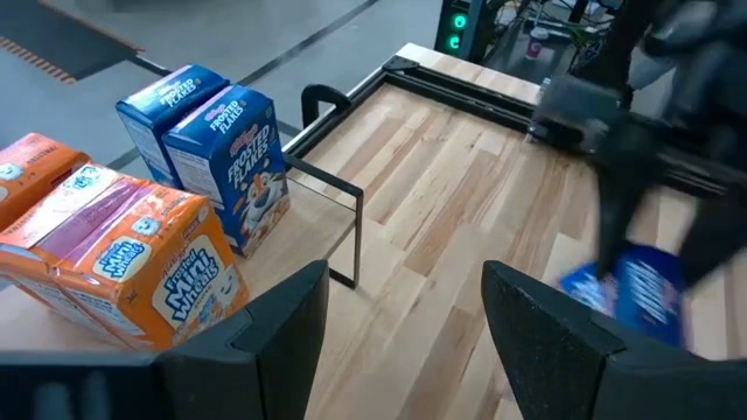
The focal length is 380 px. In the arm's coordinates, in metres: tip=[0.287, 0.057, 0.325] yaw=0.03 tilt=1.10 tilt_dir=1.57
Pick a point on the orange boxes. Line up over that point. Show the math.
Orange boxes: at (128, 257)
Spot straight below the gripper: below the image
Offset right in the image ~ -0.129 m
Offset up in the image ~ 0.049 m
Image right, in the arm's axes = (cos(yaw), sin(yaw)) = (cos(0.03), sin(0.03)) = (1.000, 0.030)
Image up, in the arm's axes = (-sin(yaw), cos(yaw)) = (-0.030, 1.000)
Move = offset right * image right + offset up * image up = -0.129 * (1.000, 0.030) + 0.049 * (-0.030, 1.000) = (-0.130, 0.045) m
Goal = tip + move = (0.287, 0.057) + (-0.130, 0.045) = (0.157, 0.102) m
Length of the move = sqrt((-0.130)**2 + 0.045**2) = 0.138 m
Lined up to begin with (within 0.02 m)? 0.138 >= 0.02, so no
